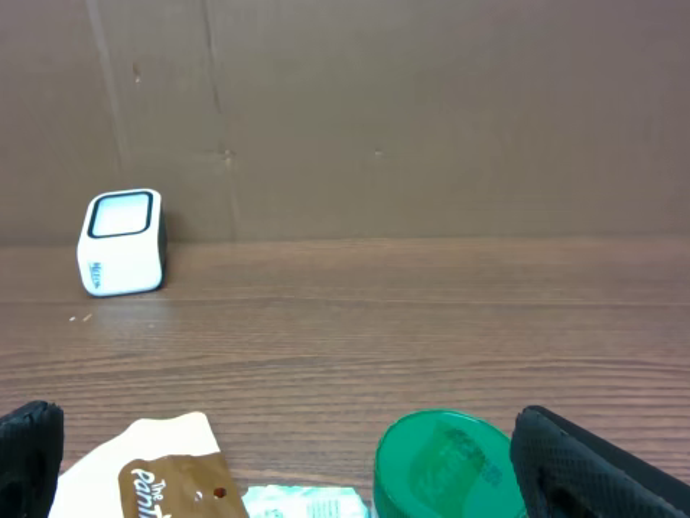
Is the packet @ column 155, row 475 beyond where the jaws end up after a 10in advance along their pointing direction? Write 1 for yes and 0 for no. 0
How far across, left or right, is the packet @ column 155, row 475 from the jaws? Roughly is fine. 8cm left
